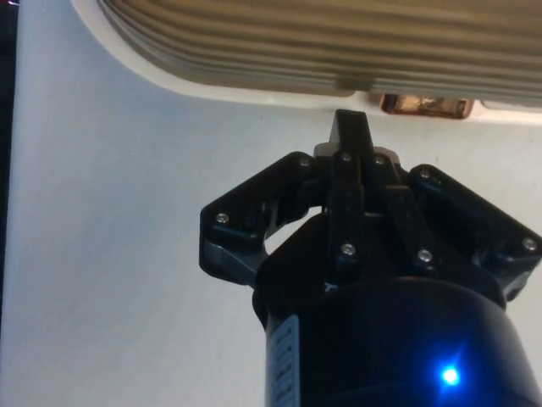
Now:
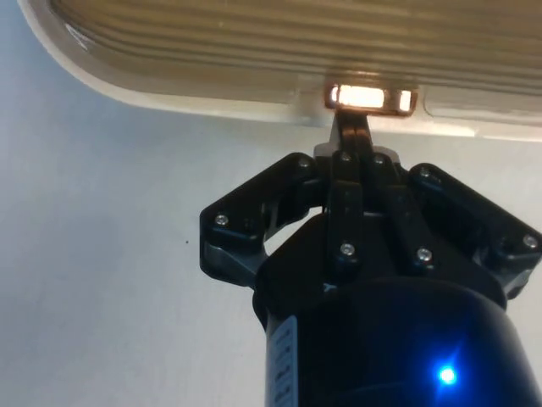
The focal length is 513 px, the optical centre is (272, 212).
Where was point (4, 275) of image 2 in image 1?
[44, 245]
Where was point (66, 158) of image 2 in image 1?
[104, 124]
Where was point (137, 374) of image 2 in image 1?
[180, 344]
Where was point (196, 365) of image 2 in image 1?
[240, 337]
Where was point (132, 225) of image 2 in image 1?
[174, 195]
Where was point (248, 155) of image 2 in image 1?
[298, 121]
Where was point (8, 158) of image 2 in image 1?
[43, 124]
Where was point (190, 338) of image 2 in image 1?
[234, 311]
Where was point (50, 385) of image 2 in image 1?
[93, 353]
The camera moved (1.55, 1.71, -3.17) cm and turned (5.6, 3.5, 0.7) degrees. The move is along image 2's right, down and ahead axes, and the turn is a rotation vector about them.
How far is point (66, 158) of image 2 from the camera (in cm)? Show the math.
In image 1: (104, 124)
Lens distortion: small
Corrected for the turn = (104, 124) rotated by (-5.6, -3.5, -0.7) degrees = (70, 176)
Shift in y = 176 - 158 = 18 px
Pixels from centre = 176 - 212 = -36 px
Depth = (focal length × move down - pixels from centre × move ahead) / shift = (513 × 1.71 - (-36) × (-3.17)) / 18 = (877.23 - 114.12) / 18 = 763.11 / 18 = 42.4 cm
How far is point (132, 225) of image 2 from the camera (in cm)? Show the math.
In image 1: (174, 195)
Lens distortion: small
Corrected for the turn = (174, 195) rotated by (-5.6, -3.5, -0.7) degrees = (141, 247)
Shift in y = 247 - 225 = 22 px
Pixels from centre = 247 - 212 = 35 px
Depth = (focal length × move down - pixels from centre × move ahead) / shift = (513 × 1.71 - 35 × (-3.17)) / 22 = (877.23 - (-110.95)) / 22 = 988.18 / 22 = 44.9 cm
